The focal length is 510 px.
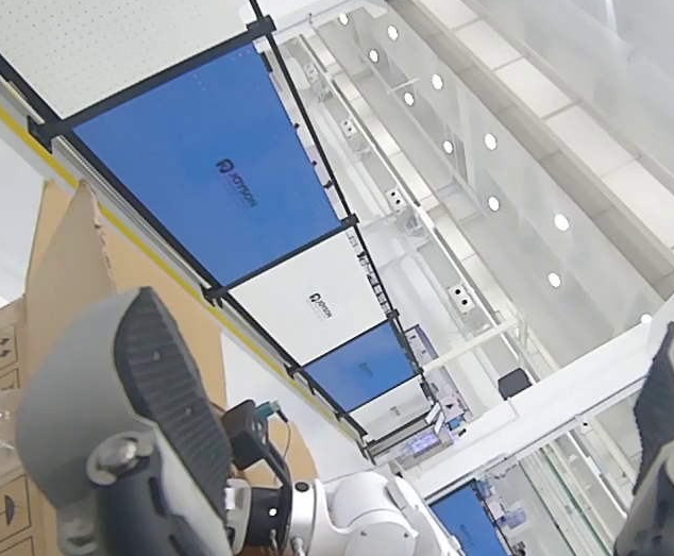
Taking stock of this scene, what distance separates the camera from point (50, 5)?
2.20 meters

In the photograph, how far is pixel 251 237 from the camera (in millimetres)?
3532

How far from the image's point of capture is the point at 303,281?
4.04 m

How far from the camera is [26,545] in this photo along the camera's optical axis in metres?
0.29

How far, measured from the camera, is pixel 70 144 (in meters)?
2.65

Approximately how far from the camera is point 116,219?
113.89 inches

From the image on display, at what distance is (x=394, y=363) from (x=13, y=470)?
18.039 ft

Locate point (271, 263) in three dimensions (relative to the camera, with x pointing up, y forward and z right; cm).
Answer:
(10.6, 379.2, -45.7)

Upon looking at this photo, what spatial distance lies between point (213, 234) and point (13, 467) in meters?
3.15

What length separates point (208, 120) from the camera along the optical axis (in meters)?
2.80

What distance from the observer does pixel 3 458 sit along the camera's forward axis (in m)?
0.32

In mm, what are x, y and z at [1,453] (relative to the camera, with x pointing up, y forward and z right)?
(-105, 322, -199)

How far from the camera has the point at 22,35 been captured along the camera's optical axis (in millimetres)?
2238

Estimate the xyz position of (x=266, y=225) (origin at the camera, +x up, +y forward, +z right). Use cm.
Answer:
(34.6, 351.0, -45.7)
